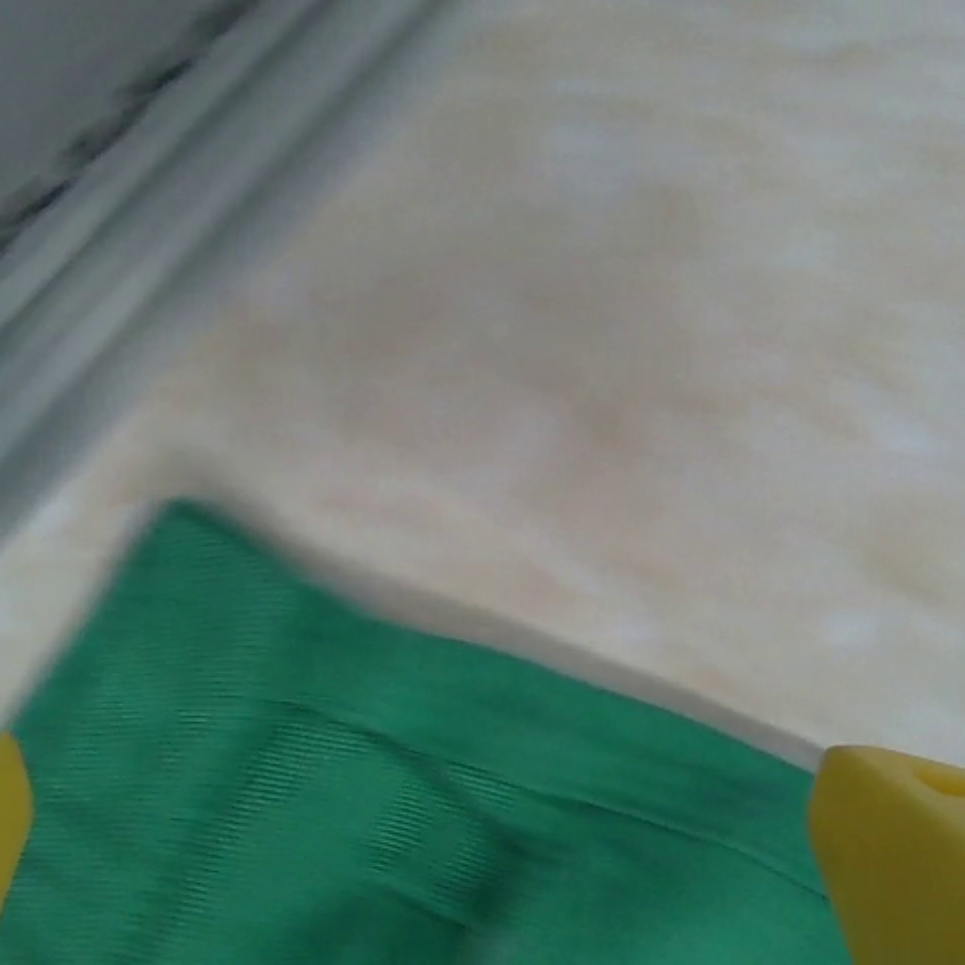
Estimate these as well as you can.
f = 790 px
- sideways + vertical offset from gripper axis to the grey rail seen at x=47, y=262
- left by 10 cm / up by 3 cm
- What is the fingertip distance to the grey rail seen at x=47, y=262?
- approx. 18 cm
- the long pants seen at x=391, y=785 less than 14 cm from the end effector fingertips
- yes
